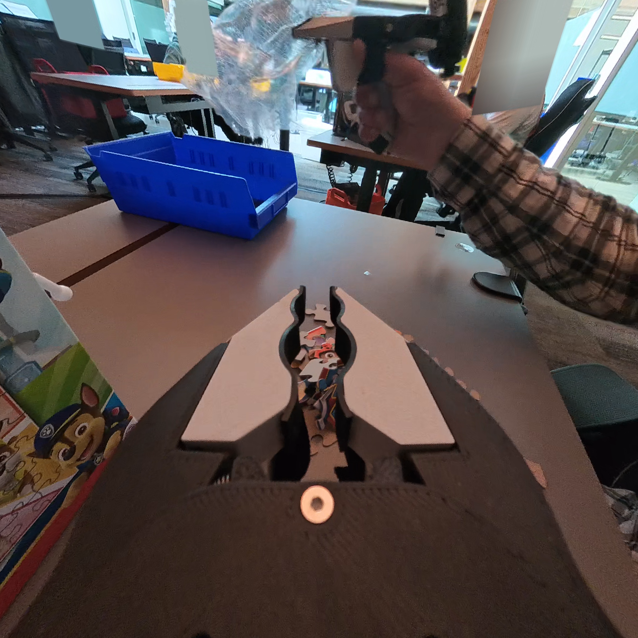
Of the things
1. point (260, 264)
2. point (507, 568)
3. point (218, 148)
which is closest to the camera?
point (507, 568)

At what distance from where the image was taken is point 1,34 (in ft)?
7.098

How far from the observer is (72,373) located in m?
0.149

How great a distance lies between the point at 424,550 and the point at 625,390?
59.9cm

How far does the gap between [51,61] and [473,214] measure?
344.5cm

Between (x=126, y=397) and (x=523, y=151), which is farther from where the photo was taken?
(x=523, y=151)

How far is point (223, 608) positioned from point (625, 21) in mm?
5444

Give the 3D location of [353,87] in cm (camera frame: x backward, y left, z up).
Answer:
(-31.4, -4.0, 27.1)

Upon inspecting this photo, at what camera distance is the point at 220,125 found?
282.7 centimetres

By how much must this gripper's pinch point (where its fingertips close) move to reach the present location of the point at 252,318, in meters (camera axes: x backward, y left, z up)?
(-0.173, 0.081, -0.015)

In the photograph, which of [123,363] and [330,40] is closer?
[123,363]

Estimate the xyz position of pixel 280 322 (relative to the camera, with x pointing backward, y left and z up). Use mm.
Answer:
(-106, 15, -1)

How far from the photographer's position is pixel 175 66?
220.6 cm

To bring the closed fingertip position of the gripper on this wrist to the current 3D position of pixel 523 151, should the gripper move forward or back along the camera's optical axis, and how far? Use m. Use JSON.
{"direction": "forward", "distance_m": 0.154}

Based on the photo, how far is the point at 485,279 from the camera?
43.7 cm

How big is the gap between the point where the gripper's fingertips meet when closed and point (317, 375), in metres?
0.126

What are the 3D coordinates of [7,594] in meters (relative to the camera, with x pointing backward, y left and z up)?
(-0.138, 0.160, -0.142)

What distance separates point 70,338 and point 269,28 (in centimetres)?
35.4

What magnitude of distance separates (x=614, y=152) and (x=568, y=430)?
481.3 cm

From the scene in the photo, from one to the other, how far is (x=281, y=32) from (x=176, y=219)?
1.022ft

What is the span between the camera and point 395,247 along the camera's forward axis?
50.8 centimetres

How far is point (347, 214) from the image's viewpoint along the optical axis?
0.600m

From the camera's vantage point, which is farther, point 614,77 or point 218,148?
point 614,77

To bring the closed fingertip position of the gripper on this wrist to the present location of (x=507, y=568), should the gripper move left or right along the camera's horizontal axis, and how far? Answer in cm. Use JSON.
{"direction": "right", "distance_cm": 2.9}

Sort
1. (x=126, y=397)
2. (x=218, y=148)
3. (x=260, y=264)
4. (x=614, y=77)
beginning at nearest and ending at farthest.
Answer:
(x=126, y=397) → (x=260, y=264) → (x=218, y=148) → (x=614, y=77)

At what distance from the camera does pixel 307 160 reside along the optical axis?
3738 millimetres

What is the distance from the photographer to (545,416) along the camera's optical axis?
10.44 inches
